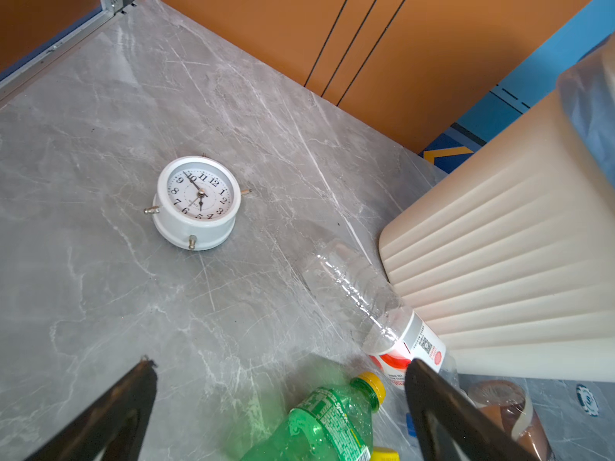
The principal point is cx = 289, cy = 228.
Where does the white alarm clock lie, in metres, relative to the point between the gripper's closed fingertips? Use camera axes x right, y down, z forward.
-0.086, -0.067, 0.163
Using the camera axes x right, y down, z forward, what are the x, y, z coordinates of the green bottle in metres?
0.034, 0.147, 0.199
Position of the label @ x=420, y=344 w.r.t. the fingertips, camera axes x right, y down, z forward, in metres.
0.140, 0.060, 0.167
